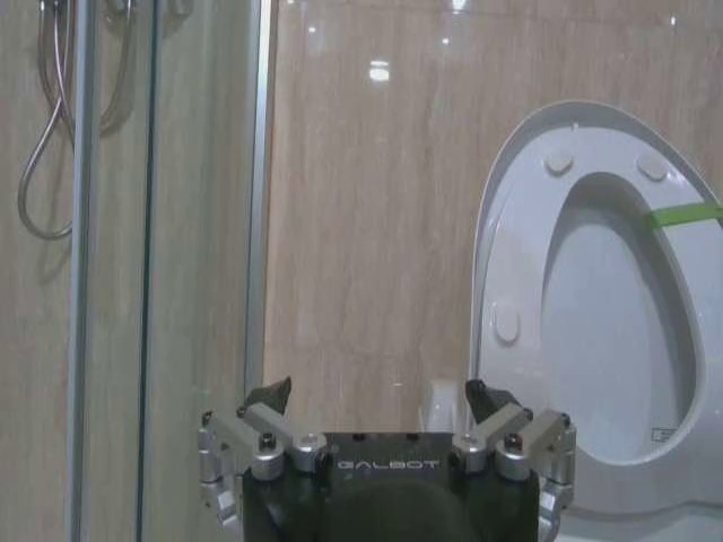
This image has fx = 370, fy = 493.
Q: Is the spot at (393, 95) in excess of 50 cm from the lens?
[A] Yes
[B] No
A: A
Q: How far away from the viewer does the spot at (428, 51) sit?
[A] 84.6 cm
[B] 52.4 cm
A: A
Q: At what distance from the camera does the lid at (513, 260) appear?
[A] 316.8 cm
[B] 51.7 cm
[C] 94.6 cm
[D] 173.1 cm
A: B
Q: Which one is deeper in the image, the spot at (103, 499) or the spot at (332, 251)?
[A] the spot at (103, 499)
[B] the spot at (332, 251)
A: B
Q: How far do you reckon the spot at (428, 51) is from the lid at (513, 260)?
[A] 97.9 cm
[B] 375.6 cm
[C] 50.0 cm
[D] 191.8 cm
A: C
